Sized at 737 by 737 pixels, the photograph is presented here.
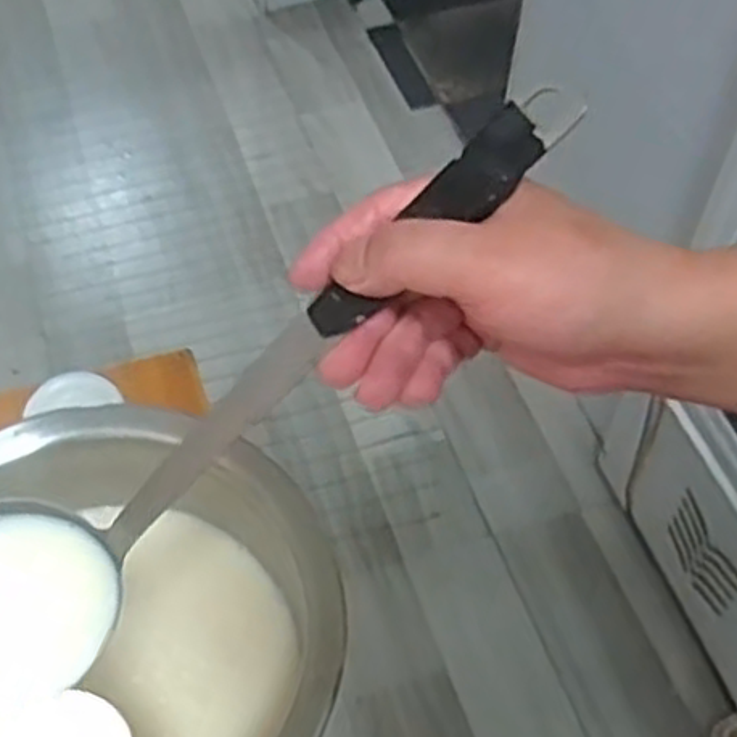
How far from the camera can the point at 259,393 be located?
1.335ft

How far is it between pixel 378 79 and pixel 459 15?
0.351 m

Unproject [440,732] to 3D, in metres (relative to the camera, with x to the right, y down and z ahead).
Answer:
(0.092, 0.488, 1.374)

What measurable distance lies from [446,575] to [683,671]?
1.107ft

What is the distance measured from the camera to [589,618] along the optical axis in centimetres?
147.7

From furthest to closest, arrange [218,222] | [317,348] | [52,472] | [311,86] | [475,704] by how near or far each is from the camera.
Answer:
1. [311,86]
2. [218,222]
3. [475,704]
4. [52,472]
5. [317,348]

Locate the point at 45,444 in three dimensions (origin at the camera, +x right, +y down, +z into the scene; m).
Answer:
(-0.209, 0.049, 0.636)

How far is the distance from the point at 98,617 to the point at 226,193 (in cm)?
153.1

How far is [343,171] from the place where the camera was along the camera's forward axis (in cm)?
194.7

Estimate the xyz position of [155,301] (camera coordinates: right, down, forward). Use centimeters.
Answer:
(-38.0, -11.9, 176.7)

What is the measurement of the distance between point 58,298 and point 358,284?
151.4 centimetres

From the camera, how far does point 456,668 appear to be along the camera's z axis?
4.617 ft

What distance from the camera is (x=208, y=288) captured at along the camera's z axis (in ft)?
5.891

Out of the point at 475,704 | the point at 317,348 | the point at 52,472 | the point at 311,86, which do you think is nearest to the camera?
the point at 317,348

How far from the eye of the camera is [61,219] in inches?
73.89

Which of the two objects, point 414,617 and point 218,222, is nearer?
point 414,617

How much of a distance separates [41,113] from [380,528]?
3.766 ft

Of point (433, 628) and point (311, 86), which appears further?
point (311, 86)

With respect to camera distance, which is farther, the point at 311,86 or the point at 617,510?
the point at 311,86

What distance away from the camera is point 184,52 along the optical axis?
2219 mm

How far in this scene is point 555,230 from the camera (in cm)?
36.0

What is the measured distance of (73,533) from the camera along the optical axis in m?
0.468

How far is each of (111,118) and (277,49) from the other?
0.387m
